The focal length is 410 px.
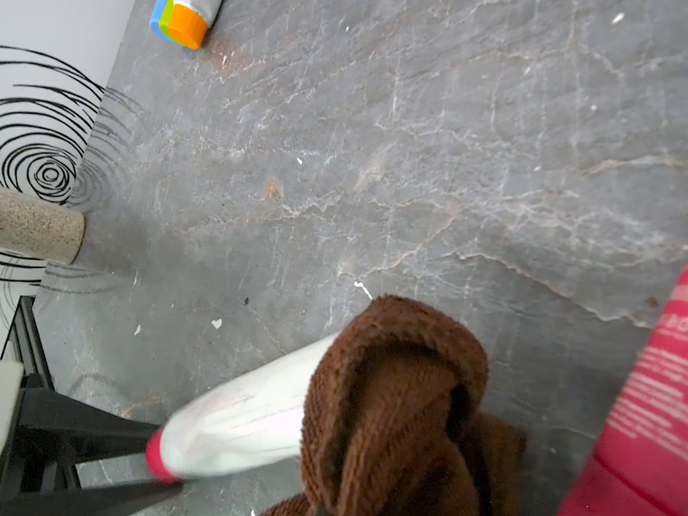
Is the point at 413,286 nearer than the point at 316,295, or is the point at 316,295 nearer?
the point at 413,286

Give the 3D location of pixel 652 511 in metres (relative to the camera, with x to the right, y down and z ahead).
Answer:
(0.061, 0.047, 0.077)

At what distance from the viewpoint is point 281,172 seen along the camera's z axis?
242 millimetres

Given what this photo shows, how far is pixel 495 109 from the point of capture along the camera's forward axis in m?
0.16

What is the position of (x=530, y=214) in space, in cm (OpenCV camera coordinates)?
(6.3, -1.3, 13.7)

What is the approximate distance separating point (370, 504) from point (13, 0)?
0.74m

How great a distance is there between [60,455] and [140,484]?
54 mm

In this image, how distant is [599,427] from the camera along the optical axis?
0.11 meters

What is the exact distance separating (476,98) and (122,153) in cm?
42.6

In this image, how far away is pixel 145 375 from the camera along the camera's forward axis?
0.30m

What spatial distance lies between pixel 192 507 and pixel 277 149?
0.20 metres

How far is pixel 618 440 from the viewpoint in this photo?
8.6 cm

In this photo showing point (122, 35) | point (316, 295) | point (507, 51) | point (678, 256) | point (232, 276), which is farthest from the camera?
point (122, 35)

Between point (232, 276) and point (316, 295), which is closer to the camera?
point (316, 295)

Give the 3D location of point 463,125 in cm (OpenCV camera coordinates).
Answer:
(4.7, -4.8, 16.4)

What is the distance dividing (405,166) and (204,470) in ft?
0.53

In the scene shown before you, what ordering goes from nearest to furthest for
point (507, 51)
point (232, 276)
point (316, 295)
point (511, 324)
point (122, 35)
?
point (511, 324) < point (507, 51) < point (316, 295) < point (232, 276) < point (122, 35)

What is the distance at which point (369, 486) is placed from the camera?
79mm

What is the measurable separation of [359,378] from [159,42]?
491mm

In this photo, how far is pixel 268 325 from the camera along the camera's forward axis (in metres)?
0.22

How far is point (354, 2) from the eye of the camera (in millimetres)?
234

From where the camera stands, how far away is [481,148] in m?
0.16

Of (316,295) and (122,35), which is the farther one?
(122,35)
